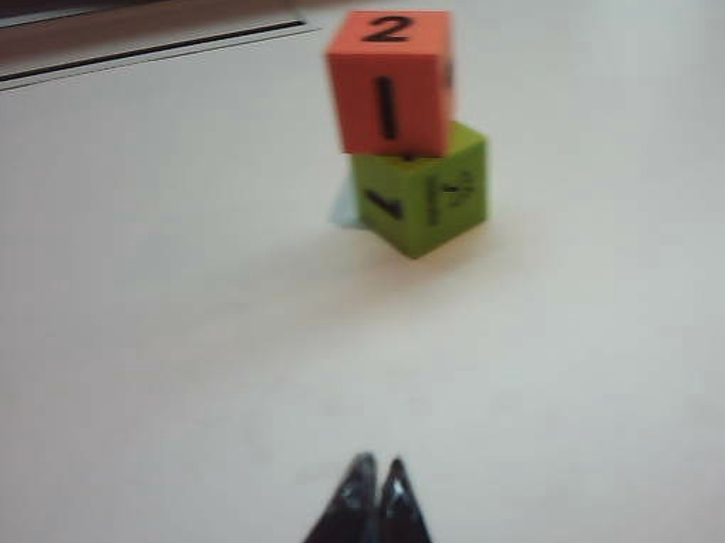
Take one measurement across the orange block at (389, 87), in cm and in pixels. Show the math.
Physical size: about 6.9 cm
Edges: (389, 12), (389, 154)
Size in the image = 154 - 12 = 142 px
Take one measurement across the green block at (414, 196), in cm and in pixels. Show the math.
Physical size: about 7.1 cm
Edges: (360, 214), (486, 173)
Size in the image = sqrt((486 - 360)^2 + (214 - 173)^2) = 133 px
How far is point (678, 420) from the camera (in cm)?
24.3
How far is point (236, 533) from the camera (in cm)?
21.5
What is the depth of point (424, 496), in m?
0.22
